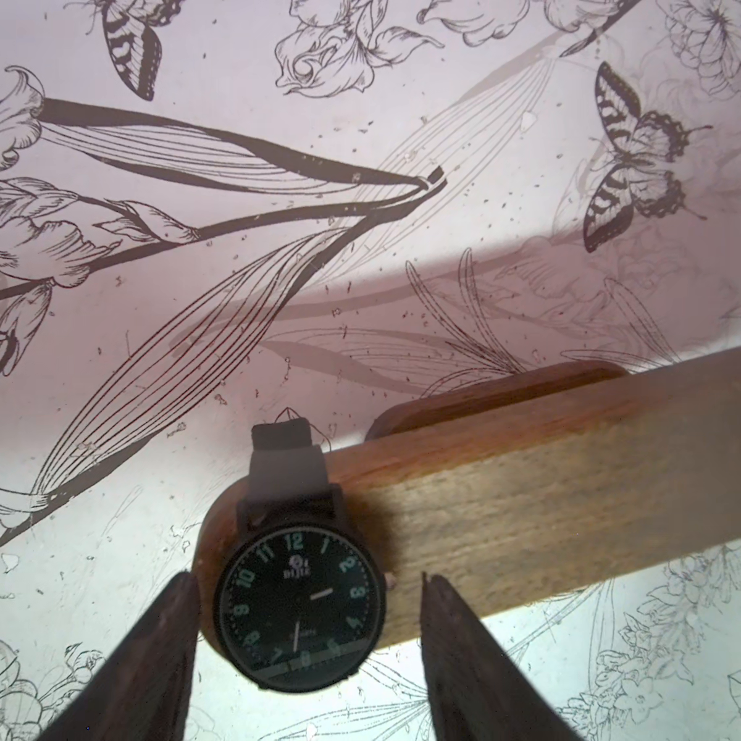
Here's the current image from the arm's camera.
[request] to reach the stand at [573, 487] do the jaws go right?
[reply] yes
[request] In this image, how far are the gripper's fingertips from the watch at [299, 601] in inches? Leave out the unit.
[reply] 0.2
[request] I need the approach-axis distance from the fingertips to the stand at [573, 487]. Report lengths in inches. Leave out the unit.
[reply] 0.9
